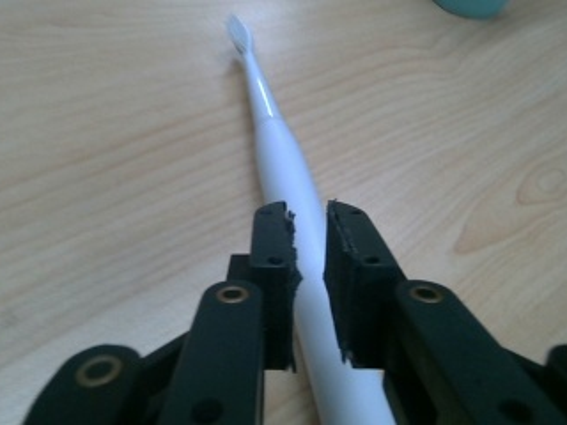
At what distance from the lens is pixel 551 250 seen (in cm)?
20.4

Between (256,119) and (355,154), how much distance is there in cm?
5.8

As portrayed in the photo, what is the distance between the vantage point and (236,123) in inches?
8.30

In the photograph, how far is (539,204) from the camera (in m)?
0.219

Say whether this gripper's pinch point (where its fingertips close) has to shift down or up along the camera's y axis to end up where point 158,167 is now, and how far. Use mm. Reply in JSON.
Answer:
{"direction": "up", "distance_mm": 30}

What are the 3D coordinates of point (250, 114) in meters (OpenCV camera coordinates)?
(-0.019, -0.055, 0.216)

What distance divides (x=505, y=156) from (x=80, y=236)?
236mm

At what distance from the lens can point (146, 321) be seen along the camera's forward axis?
5.96 inches

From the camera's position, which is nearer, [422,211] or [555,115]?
[422,211]

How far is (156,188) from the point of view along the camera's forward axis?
0.182 meters

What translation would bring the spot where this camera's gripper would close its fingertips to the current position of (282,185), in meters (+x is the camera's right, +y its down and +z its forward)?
(-0.005, -0.020, 0.062)

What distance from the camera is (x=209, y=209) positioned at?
18.1cm

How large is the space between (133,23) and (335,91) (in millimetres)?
134

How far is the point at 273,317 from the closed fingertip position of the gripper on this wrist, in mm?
39

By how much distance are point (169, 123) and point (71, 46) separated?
8.1cm

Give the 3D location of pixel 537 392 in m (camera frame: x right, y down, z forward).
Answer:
(0.032, 0.023, 0.050)

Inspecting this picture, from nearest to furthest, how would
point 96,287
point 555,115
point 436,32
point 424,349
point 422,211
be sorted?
point 424,349 < point 96,287 < point 422,211 < point 555,115 < point 436,32

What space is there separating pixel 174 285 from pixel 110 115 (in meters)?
0.101

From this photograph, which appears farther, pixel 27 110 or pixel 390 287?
pixel 27 110

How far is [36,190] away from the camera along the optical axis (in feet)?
0.560

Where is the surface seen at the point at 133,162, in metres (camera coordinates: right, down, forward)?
(-0.074, -0.025, 0.187)

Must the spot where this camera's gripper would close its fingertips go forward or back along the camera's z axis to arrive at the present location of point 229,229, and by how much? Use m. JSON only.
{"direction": "forward", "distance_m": 0.064}

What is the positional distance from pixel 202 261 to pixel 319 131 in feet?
0.329

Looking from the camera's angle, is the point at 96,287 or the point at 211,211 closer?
the point at 96,287

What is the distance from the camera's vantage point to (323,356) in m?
0.127

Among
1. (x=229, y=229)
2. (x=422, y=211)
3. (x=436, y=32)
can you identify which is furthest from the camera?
(x=436, y=32)

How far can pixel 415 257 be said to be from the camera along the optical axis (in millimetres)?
188
